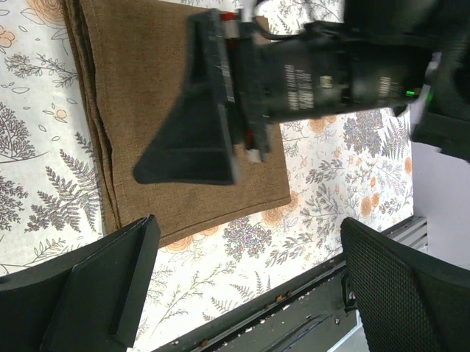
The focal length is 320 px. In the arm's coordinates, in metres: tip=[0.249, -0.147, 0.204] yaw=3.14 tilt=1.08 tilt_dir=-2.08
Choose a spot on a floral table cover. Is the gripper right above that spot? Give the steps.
Floral table cover: pixel (19, 209)
Going straight down, the gripper lands at: (108, 201)
Offset right in the picture ≈ -0.067 m
Offset up in the picture ≈ -0.004 m
Picture right, in the arm's axes = (cos(yaw), sin(yaw)) = (cos(3.14), sin(3.14)) = (-1.000, 0.002)
Picture up, in the arm's axes = (-sin(yaw), cos(yaw)) = (-0.002, -1.000)
Move = offset right × picture right + offset up × picture up = -0.067 × (-1.000, 0.002) + (-0.004) × (-0.002, -1.000) = (0.067, 0.004) m
New position = tip + move = (0.249, -0.147) + (0.067, 0.004) = (0.316, -0.143) m
Distance to move = √(0.067² + 0.004²) = 0.067 m
Lined up (within 0.02 m)? 0.067 ≥ 0.02, so no
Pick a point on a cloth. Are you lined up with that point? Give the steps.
Cloth: pixel (125, 32)
Going straight down, the gripper lands at: (108, 201)
Offset right in the picture ≈ 0.014 m
Offset up in the picture ≈ 0.160 m
Picture right, in the arm's axes = (cos(yaw), sin(yaw)) = (cos(3.14), sin(3.14)) = (-1.000, 0.002)
Picture up, in the arm's axes = (-sin(yaw), cos(yaw)) = (-0.002, -1.000)
Move = offset right × picture right + offset up × picture up = 0.014 × (-1.000, 0.002) + 0.160 × (-0.002, -1.000) = (-0.014, -0.160) m
New position = tip + move = (0.249, -0.147) + (-0.014, -0.160) = (0.235, -0.307) m
Distance to move = √((-0.014)² + (-0.160)²) = 0.161 m
Lined up (within 0.02 m)? 0.161 ≥ 0.02, so no
